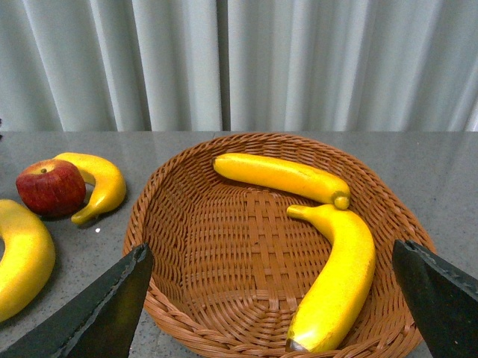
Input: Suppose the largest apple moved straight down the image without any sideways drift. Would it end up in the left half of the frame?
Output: yes
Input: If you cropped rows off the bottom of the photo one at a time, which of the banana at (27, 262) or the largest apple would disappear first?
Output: the banana
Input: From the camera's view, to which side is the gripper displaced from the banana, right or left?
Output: right
